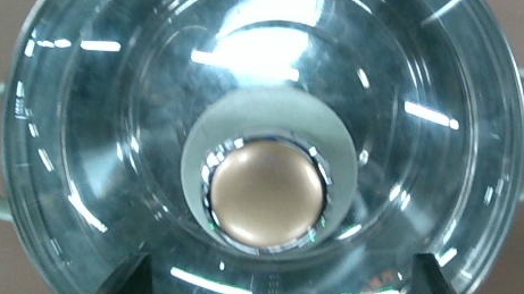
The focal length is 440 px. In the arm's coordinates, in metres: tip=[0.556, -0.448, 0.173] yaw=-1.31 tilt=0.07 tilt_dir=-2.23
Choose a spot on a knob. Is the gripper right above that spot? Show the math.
Knob: pixel (264, 195)
Where the gripper would land: (287, 143)
Offset right in the picture: about -0.005 m
Offset up in the picture: about 0.031 m, ignoring height (the point only appears below the landing spot because of the viewpoint)
Picture right, in the arm's axes = (cos(yaw), sin(yaw)) = (cos(-1.31), sin(-1.31)) = (0.258, -0.966)
Picture up, in the arm's axes = (-sin(yaw), cos(yaw)) = (0.966, 0.258)
Move = offset right * picture right + offset up * picture up = -0.005 * (0.258, -0.966) + 0.031 * (0.966, 0.258) = (0.029, 0.013) m
Goal = tip + move = (0.556, -0.448) + (0.029, 0.013) = (0.585, -0.435) m
Length of the move = sqrt(0.029^2 + 0.013^2) = 0.032 m
Lined up (within 0.02 m)? 0.032 >= 0.02, so no
